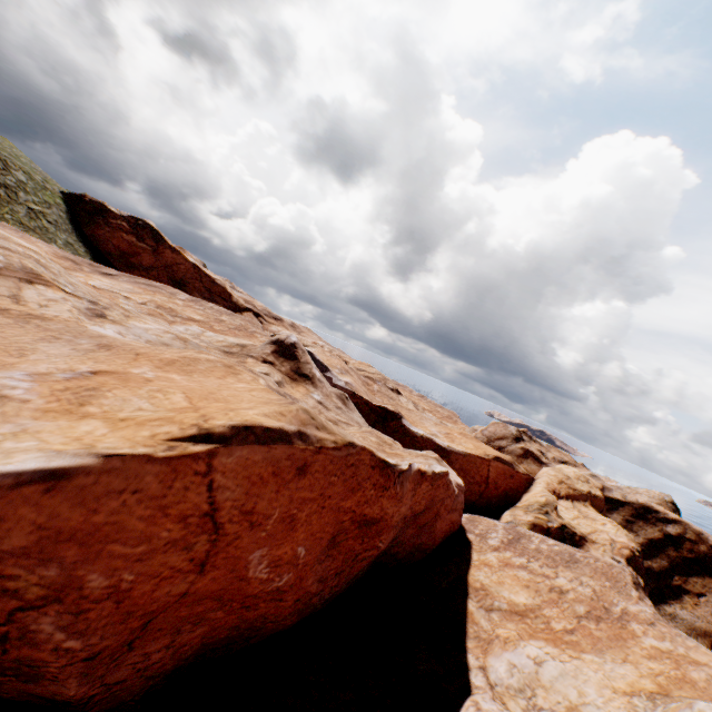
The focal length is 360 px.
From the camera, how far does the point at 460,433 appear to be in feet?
131

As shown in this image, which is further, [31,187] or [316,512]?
[31,187]

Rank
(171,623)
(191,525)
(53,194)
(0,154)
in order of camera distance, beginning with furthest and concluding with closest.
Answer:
(53,194) > (0,154) > (171,623) > (191,525)

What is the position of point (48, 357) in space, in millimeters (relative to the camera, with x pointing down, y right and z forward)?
(46, -8431, 9758)

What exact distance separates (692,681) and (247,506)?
18110 mm

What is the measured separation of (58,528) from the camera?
5.67 meters

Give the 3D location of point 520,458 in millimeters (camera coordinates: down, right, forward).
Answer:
(13911, 22183, 48125)

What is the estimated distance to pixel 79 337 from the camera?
466 inches

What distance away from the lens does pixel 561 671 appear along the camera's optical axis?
45.6ft

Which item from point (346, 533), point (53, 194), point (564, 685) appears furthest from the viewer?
point (53, 194)

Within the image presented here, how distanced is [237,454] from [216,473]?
557 mm

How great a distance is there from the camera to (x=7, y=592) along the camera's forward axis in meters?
5.71

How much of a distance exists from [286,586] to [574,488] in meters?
35.0

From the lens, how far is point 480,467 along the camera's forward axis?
33.2 meters

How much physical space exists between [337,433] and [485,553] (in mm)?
15875

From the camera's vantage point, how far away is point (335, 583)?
45.6 feet

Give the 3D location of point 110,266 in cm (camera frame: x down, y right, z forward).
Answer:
(-1088, -2980, 4325)

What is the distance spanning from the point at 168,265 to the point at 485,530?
47.1 metres

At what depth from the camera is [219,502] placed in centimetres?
761

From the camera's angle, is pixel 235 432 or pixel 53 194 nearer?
pixel 235 432

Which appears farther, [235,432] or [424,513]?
[424,513]

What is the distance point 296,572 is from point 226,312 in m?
30.2

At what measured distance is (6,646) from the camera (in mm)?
6148
